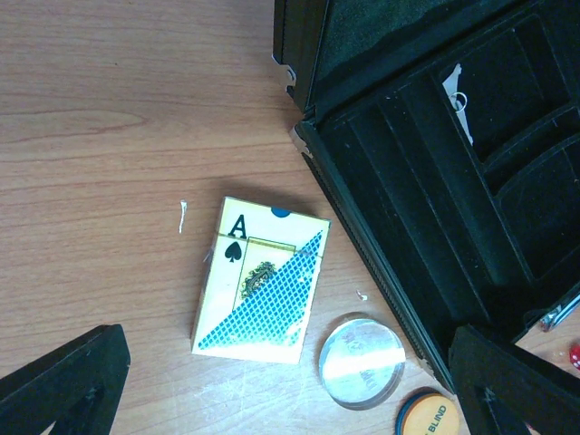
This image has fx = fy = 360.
Q: In a coordinate system for this image where y increases upward, would the small white tag at [458, 101] get a lower y value than the orange disc at [426, 418]?
A: no
Q: Which has less clearance from the photo's bottom edge, the small white tag at [458, 101] or the orange disc at [426, 418]?
A: the orange disc
